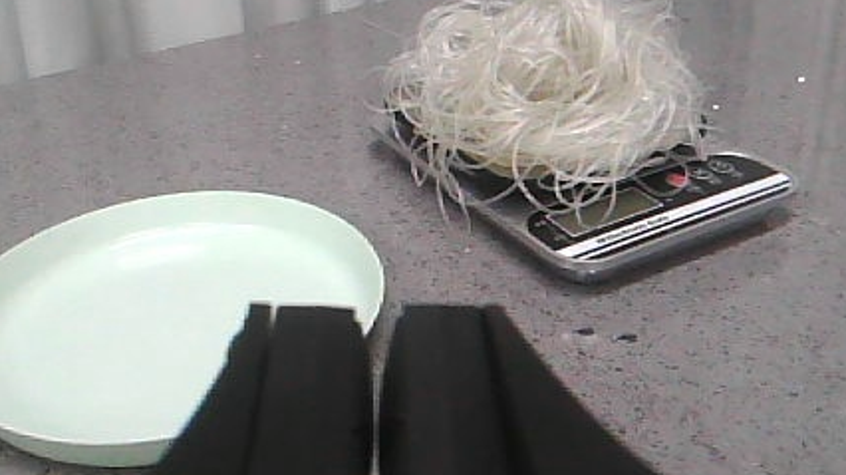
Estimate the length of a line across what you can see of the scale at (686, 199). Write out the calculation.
Actual span ≈ 14.5 cm
Opposite edges: (498, 230), (791, 195)
Apparent span = sqrt((791 - 498)^2 + (230 - 195)^2) = 295 px
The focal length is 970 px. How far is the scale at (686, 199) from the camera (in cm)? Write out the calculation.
Depth = focal length * actual span / apparent span = 970 * 14.5 / 295 = 47.7 cm
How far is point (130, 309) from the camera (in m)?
0.446
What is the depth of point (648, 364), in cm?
39.3
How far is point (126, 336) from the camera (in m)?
0.425
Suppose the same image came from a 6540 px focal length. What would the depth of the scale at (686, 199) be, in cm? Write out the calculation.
Depth = focal length * actual span / apparent span = 6540 * 14.5 / 295 = 321.5 cm
